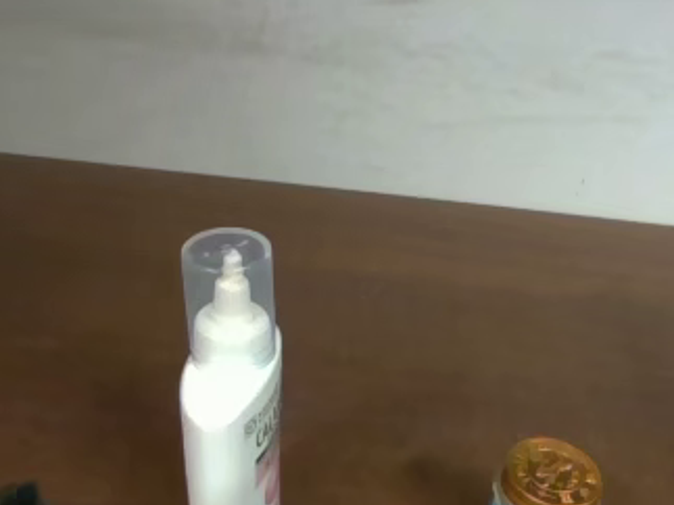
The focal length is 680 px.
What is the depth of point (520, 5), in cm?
54.8
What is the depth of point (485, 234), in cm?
57.6
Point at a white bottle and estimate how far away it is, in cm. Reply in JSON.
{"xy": [232, 368], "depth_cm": 22.6}
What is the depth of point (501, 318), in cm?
46.5
